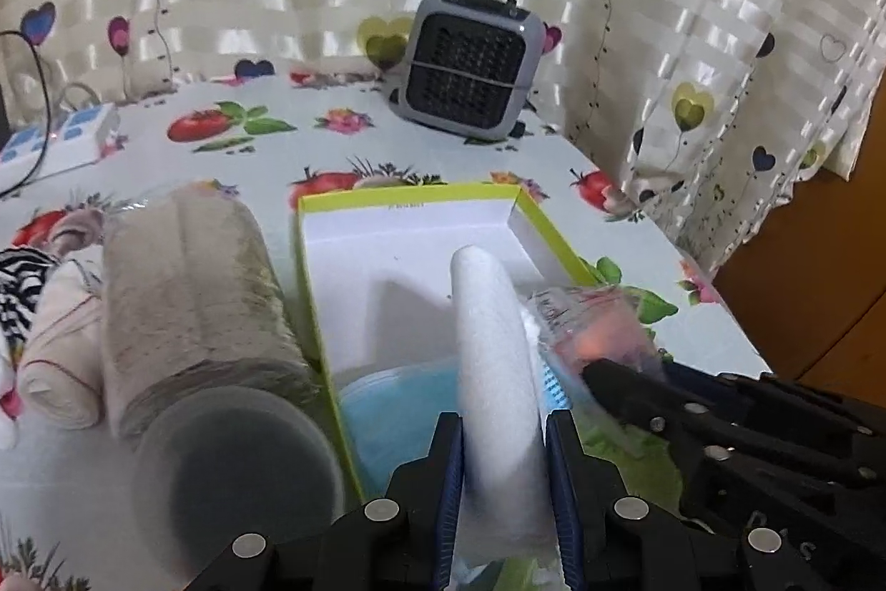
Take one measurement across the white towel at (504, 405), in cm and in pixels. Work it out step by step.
Actual size ≈ 2.2 cm
Edge pixels: (460, 406), (541, 405)
Size in the image = sqrt((541 - 460)^2 + (406 - 405)^2) = 81 px
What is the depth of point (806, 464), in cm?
9.5
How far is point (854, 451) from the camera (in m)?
0.105
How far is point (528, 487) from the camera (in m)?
0.103
